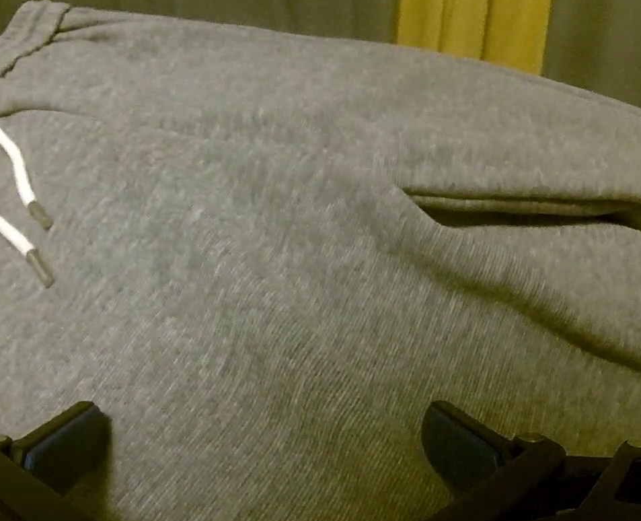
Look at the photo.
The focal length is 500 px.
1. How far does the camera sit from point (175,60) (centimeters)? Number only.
32.1
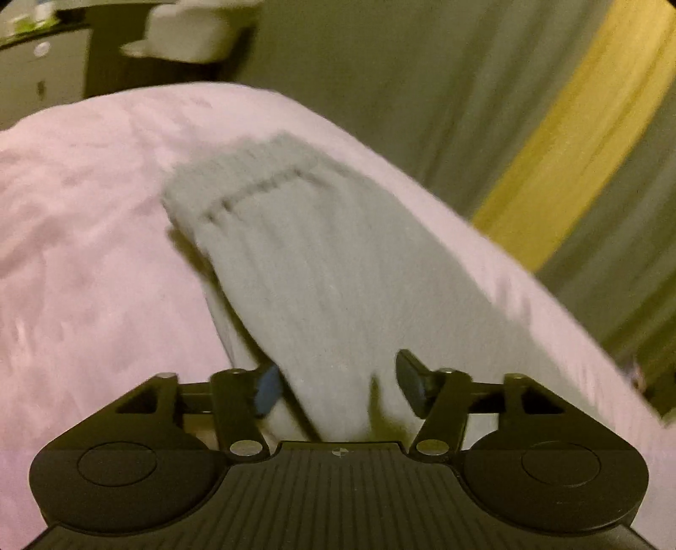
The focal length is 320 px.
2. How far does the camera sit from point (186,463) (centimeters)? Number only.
5.1
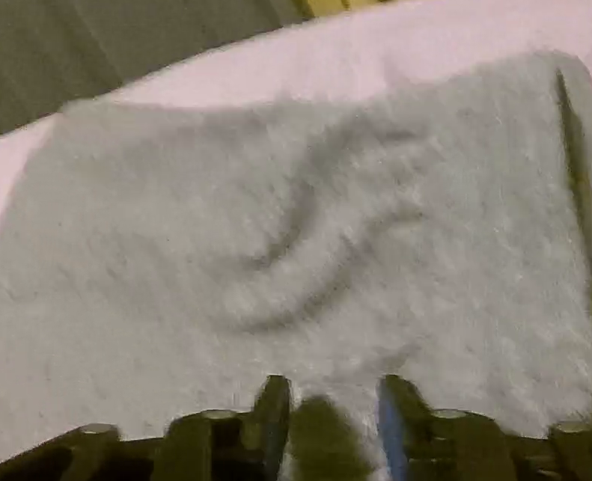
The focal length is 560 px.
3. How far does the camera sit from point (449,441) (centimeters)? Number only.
9.0
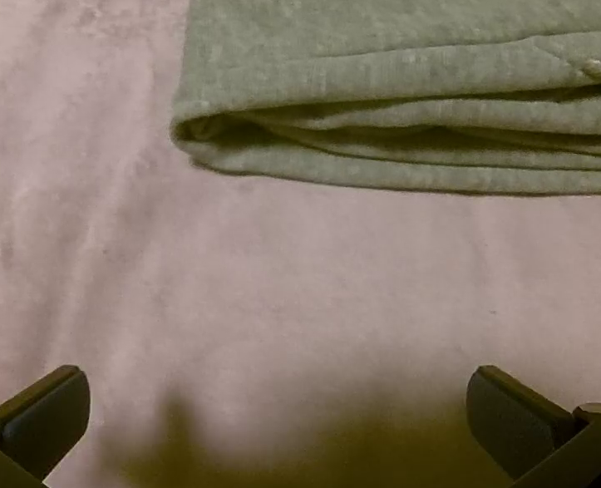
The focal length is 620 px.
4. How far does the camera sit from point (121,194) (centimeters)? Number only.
26.3
